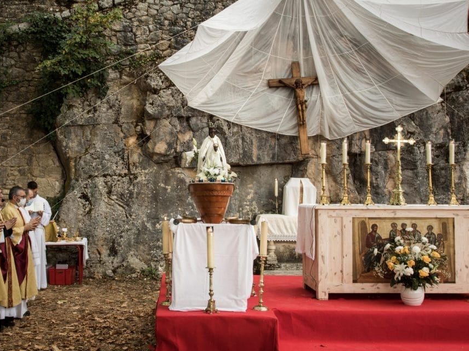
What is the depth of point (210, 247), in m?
4.605
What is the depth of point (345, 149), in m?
5.764
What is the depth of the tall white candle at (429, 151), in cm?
592.2
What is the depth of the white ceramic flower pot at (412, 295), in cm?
511.3
